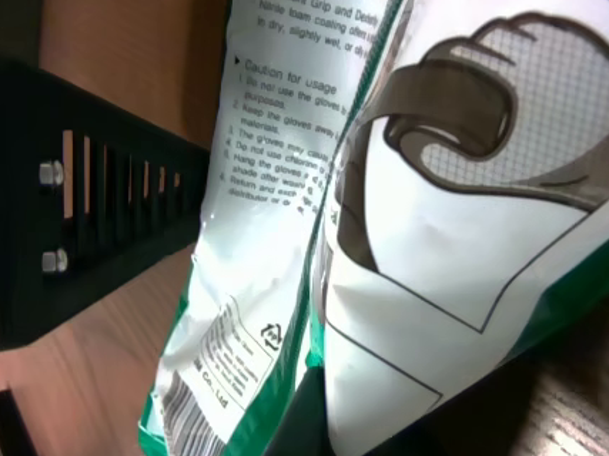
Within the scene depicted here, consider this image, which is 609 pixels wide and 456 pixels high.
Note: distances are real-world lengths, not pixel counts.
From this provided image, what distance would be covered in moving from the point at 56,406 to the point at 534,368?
1.172 ft

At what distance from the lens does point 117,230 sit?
13.1 cm

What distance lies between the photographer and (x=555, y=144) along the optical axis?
0.230ft

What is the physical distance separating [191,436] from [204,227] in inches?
3.07

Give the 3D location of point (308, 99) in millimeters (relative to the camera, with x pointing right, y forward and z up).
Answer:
(2, 129, 36)

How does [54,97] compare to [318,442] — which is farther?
[54,97]

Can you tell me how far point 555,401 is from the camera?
92 mm

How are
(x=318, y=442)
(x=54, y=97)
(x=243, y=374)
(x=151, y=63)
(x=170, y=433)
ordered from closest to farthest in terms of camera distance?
(x=318, y=442) → (x=54, y=97) → (x=243, y=374) → (x=170, y=433) → (x=151, y=63)

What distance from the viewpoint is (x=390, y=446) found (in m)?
0.06

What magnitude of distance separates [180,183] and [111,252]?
29 millimetres

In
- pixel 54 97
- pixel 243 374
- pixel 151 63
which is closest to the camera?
pixel 54 97

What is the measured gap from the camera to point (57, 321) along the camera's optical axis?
117 mm

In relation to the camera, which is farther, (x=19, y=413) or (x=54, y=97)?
(x=19, y=413)

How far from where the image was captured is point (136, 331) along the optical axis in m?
0.24

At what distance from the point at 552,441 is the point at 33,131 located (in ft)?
0.42

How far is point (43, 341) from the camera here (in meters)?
0.36

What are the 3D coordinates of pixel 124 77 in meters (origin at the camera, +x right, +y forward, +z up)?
(-0.087, 0.233, 0.073)

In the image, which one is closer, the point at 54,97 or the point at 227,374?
the point at 54,97

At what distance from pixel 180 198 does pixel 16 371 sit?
14.99 inches

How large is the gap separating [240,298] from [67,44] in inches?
8.71

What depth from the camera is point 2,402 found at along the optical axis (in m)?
0.45

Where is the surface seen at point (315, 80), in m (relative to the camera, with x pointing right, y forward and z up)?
(0.003, 0.127, 0.040)

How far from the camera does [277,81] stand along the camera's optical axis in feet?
0.44
